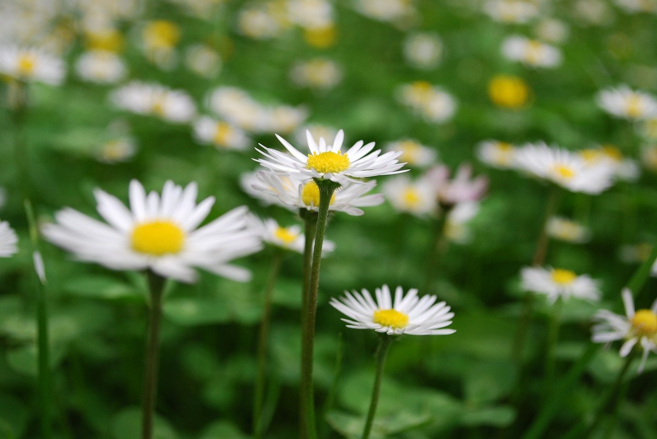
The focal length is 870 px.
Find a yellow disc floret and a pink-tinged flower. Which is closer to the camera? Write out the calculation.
Yellow disc floret: pixel (157, 238), depth: about 10.8 cm
Pink-tinged flower: pixel (457, 185), depth: about 17.2 cm
Depths: 10.8 < 17.2
Closer: yellow disc floret
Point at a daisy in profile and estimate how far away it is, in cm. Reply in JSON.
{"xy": [156, 233], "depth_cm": 10.9}
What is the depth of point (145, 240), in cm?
10.8
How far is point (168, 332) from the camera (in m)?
0.181
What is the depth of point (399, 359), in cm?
17.8
